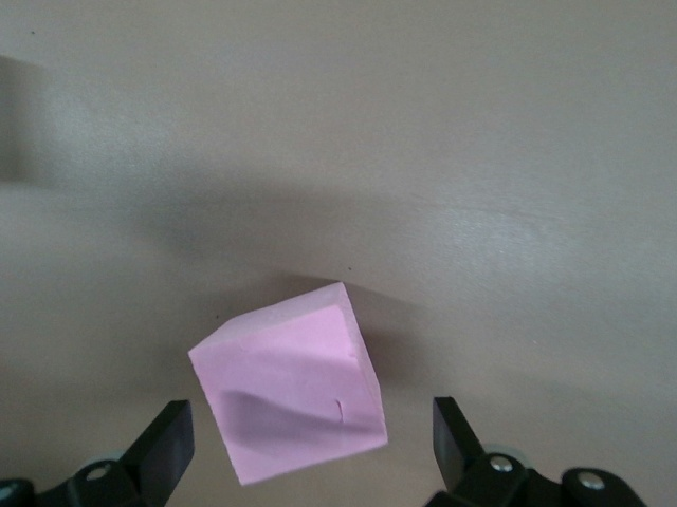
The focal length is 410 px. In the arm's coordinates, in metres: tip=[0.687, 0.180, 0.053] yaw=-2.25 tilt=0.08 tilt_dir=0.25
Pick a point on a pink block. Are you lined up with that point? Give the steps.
Pink block: at (286, 372)
Spot straight below the gripper: (314, 403)
Error right in the picture ≈ -0.009 m
Error up in the picture ≈ 0.016 m
Picture right, in the arm's axes = (cos(yaw), sin(yaw)) = (cos(-2.25), sin(-2.25)) = (-0.628, -0.778)
Picture up, in the arm's axes = (-sin(yaw), cos(yaw)) = (0.778, -0.628)
Move = error right * picture right + error up * picture up = -0.009 * (-0.628, -0.778) + 0.016 * (0.778, -0.628) = (0.018, -0.003) m
Target = tip + move = (0.687, 0.180) + (0.018, -0.003) = (0.705, 0.177) m
Distance to move = sqrt(0.018^2 + (-0.003)^2) = 0.018 m
Lined up (within 0.02 m)? 0.018 < 0.02, so yes
